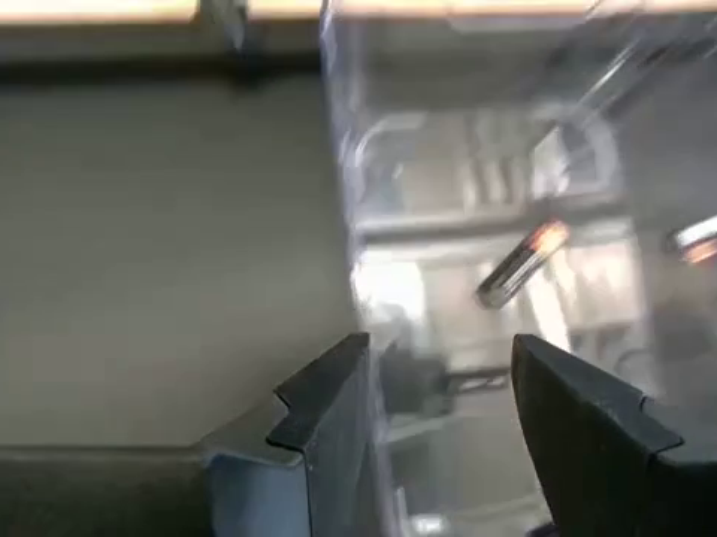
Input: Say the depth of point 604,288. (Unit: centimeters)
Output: Point 604,288 sits 25.1 centimetres from the camera.
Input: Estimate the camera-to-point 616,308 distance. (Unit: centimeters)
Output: The estimated depth of point 616,308 from the camera is 25.0 centimetres.
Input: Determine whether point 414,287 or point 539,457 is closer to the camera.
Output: From the camera's viewpoint, the closer of point 414,287 and point 539,457 is point 539,457.
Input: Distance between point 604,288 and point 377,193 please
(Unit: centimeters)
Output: Straight-line distance, point 604,288 to point 377,193: 13.3 centimetres.
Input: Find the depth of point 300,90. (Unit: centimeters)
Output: Point 300,90 sits 26.0 centimetres from the camera.
